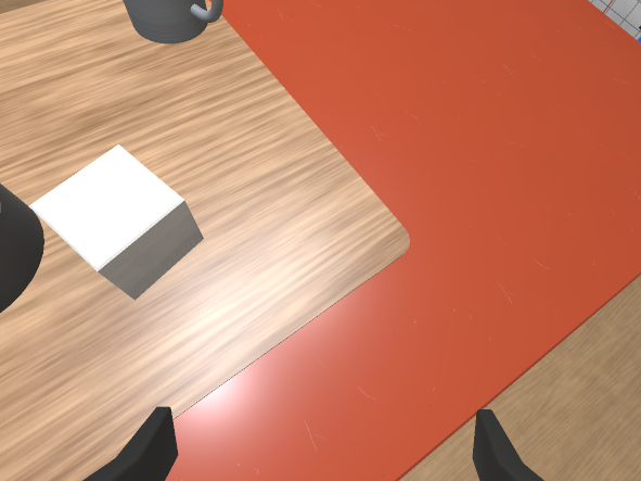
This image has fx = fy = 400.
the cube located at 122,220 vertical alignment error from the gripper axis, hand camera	25 millimetres up.
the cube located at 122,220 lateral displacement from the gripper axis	129 millimetres left.
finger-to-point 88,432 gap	203 millimetres.
